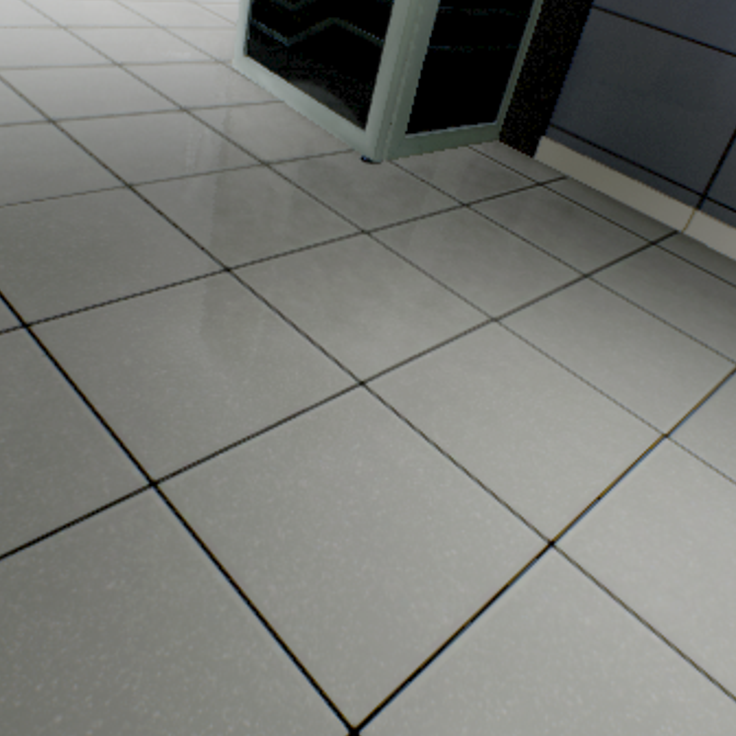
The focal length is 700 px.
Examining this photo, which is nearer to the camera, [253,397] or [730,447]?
[253,397]

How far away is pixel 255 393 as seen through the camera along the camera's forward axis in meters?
1.45

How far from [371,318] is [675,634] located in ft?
3.00

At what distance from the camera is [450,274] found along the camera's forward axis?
2.00m

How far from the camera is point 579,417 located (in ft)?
5.30

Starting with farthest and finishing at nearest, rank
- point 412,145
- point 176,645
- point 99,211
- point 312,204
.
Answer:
point 412,145, point 312,204, point 99,211, point 176,645

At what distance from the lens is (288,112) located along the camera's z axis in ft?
9.05

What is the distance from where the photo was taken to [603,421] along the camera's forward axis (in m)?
1.62

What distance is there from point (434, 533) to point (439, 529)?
14 millimetres

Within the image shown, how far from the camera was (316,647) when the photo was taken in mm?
1070

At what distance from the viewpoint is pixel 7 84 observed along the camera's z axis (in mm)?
2384

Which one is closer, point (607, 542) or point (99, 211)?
point (607, 542)

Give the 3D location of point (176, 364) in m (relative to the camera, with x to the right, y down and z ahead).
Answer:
(-0.40, -0.02, 1.46)

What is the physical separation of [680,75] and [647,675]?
2147 mm

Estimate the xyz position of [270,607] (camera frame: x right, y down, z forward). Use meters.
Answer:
(-0.15, 0.35, 1.10)

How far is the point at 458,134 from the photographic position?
2812 millimetres

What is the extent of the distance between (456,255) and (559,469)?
2.79ft

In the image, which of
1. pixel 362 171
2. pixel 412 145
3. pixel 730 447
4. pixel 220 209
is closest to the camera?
pixel 730 447

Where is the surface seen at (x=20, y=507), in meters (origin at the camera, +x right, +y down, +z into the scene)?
(-0.54, 0.21, 1.13)

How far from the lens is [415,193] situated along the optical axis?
2395 millimetres

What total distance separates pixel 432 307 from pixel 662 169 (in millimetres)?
1385

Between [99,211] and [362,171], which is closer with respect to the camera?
[99,211]

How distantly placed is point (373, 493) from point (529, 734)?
0.44m
